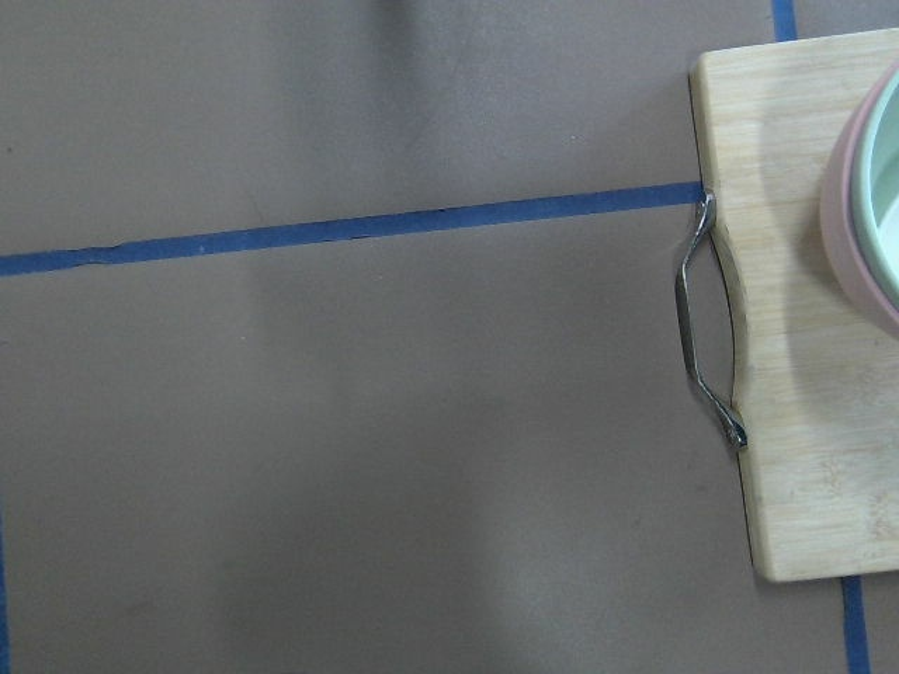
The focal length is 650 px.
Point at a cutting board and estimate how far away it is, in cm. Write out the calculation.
Location: (816, 368)
Edge pixels: (795, 42), (795, 579)
Size in the image = 579 - 42 = 537 px
True size ~ 24.0 cm
Distance = focal length * true size / size in the image = 650 * 24.0 / 537 = 29.1 cm
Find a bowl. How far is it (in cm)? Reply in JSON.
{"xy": [853, 274], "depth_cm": 24.1}
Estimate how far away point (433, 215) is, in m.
0.31
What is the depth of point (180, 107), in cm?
32.0
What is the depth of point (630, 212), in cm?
30.8
